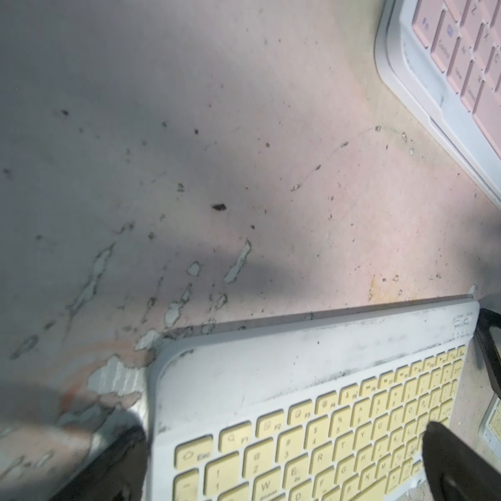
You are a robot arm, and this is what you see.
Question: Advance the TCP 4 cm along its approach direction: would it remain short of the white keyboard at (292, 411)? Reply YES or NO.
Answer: NO

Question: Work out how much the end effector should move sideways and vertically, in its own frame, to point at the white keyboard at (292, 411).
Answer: 0.3 cm to the right, then 2.3 cm down

